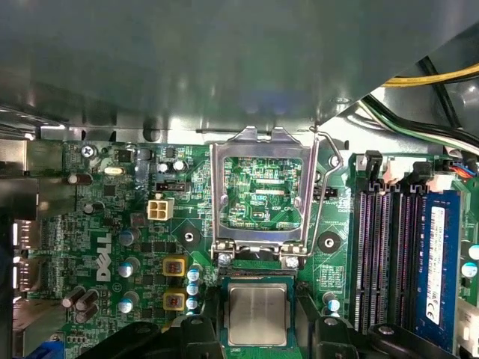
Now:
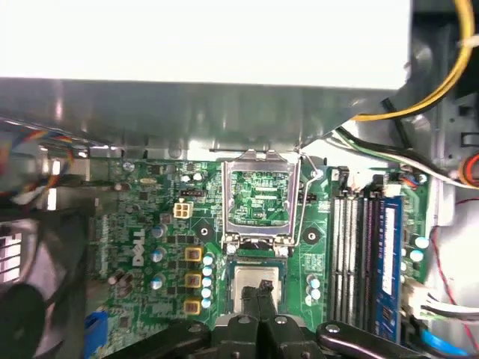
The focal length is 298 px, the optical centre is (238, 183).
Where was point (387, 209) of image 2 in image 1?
[433, 209]
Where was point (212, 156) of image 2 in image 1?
[200, 139]
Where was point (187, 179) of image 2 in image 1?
[165, 168]
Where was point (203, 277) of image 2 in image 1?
[187, 296]
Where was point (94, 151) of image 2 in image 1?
[47, 132]
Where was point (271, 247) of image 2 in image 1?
[276, 257]
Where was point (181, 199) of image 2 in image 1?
[158, 194]
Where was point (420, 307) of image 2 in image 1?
[478, 340]
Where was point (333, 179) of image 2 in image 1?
[358, 168]
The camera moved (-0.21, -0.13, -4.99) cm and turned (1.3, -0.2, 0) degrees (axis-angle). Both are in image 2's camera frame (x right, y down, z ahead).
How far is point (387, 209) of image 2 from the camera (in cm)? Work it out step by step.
In image 1: (433, 209)
Lens distortion: small
Without the rotation = (433, 209) rotated by (-1.3, 0.2, 0) degrees = (435, 216)
Parallax in x = 435 − 387 = 48 px
Pixels from centre = 435 − 238 = 197 px
Depth = (focal length × move right − pixels from centre × move ahead) / parallax = (298 × (-0.21) − 197 × (-4.99)) / 48 = (-62.58 − (-983.03)) / 48 = 920.45 / 48 = 19.2 cm
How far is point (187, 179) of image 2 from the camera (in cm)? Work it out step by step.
In image 1: (165, 168)
Lens distortion: small
Without the rotation = (165, 168) rotated by (-1.3, 0.2, 0) degrees = (166, 175)
Parallax in x = 166 − 187 = -21 px
Pixels from centre = 166 − 238 = -72 px
Depth = (focal length × move right − pixels from centre × move ahead) / parallax = (298 × (-0.21) − (-72) × (-4.99)) / (-21) = (-62.58 − 359.28) / (-21) = -421.86 / (-21) = 20.1 cm
